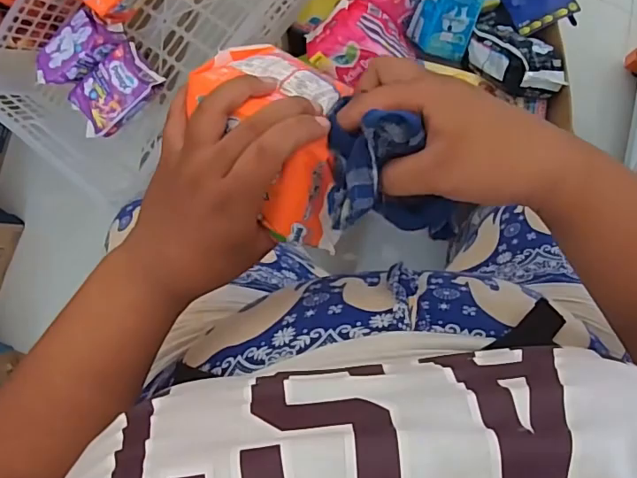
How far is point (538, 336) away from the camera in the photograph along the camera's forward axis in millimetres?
319

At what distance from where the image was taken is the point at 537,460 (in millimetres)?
162

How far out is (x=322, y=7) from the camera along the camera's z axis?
30.41 inches

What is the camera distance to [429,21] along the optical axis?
0.68 metres

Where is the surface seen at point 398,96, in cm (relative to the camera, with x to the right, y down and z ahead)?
(4.5, -8.0, 29.6)

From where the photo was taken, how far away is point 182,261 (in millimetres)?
316

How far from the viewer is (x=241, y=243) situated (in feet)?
1.09

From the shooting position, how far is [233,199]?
30.3 centimetres

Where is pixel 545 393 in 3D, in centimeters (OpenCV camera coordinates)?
(8.6, 5.6, 18.5)

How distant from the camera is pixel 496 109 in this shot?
27.0 centimetres

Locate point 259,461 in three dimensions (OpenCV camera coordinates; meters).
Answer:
(-0.019, 0.072, 0.167)

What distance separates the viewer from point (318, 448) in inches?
6.59
